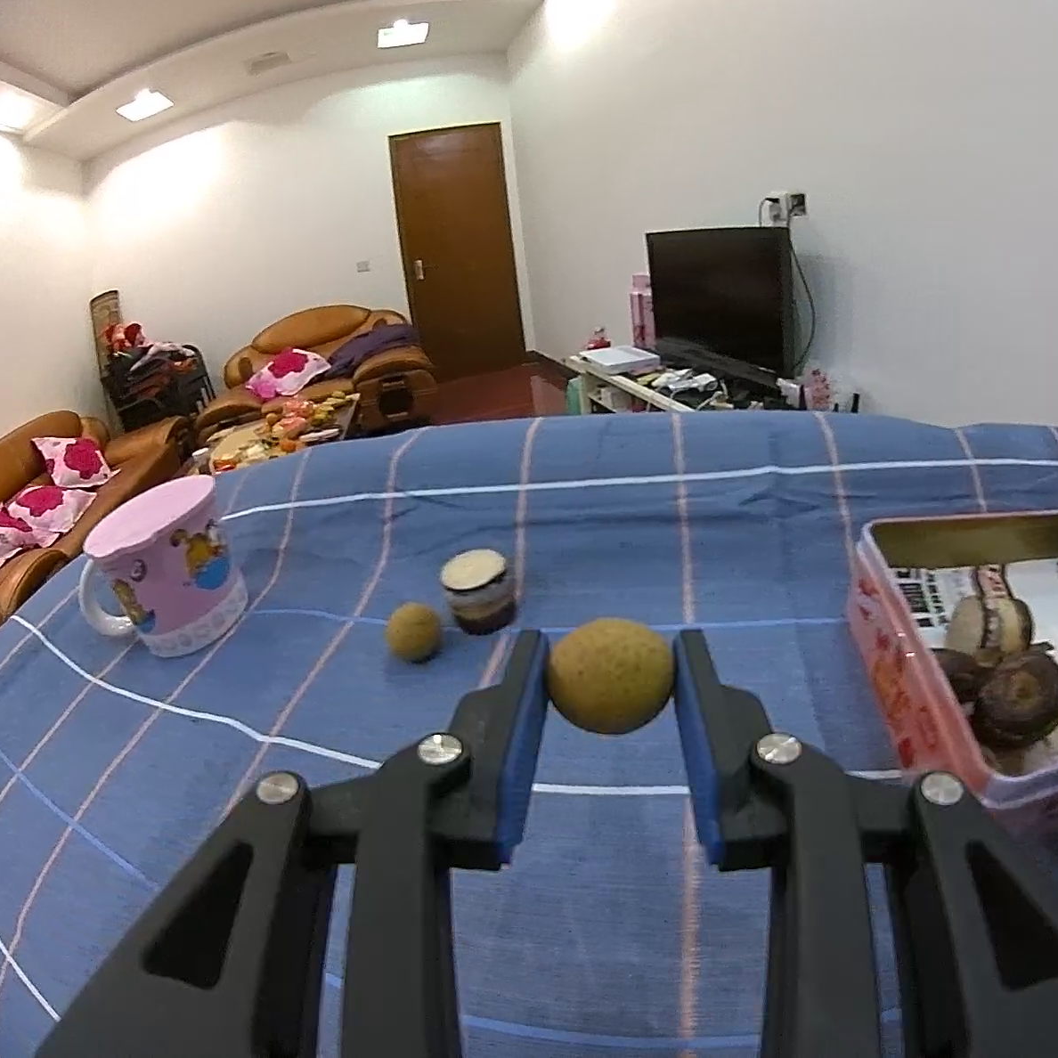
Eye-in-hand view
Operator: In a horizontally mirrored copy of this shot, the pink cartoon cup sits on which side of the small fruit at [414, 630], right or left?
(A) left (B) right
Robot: (B) right
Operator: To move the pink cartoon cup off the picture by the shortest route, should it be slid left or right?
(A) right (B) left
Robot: (B) left
